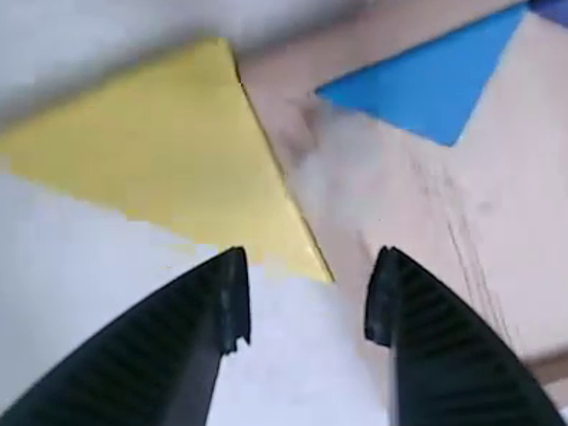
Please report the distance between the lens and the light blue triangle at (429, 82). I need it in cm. It's about 14.3 centimetres away.
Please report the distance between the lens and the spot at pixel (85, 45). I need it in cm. It's about 14.7 centimetres away.
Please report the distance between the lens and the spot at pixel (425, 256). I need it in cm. It's about 17.6 centimetres away.
